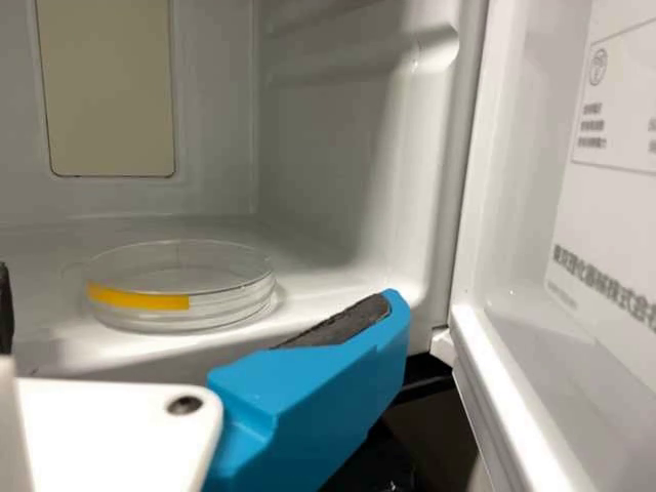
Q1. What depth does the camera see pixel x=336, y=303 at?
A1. Approx. 237 millimetres.

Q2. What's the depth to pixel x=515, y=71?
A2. Approx. 209 millimetres.

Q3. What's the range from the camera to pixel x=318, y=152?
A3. Approx. 347 millimetres.

